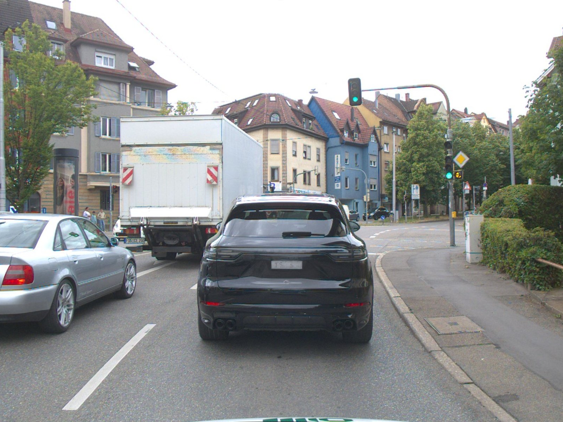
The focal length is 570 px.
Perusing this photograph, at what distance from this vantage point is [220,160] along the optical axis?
13.3 m

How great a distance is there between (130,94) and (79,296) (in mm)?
51105

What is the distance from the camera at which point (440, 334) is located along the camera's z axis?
666cm

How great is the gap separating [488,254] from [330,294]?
7798mm

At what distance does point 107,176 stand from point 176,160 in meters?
42.1

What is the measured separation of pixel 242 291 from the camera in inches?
225

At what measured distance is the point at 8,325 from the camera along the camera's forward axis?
7098 millimetres

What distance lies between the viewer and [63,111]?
27.8m

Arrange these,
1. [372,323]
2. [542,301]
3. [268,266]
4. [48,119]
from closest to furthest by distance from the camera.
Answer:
[268,266] → [372,323] → [542,301] → [48,119]

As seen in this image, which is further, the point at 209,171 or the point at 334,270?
the point at 209,171

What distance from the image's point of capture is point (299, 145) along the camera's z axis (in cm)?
7232

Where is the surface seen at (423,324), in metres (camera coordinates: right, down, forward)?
(1.79, 1.36, 7.18)

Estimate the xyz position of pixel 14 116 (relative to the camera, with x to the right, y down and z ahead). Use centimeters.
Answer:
(-1397, -468, 2960)

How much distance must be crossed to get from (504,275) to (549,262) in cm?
238

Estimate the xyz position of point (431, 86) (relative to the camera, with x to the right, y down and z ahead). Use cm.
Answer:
(545, -430, 2058)

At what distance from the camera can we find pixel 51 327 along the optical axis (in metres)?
6.59

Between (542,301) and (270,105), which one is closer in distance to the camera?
(542,301)

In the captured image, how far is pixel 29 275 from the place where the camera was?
6183 millimetres

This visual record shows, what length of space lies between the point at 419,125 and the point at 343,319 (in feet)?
204

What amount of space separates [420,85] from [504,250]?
11.6 metres

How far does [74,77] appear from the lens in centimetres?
2826

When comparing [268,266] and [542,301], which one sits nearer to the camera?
[268,266]

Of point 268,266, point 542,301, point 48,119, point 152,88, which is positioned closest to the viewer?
point 268,266
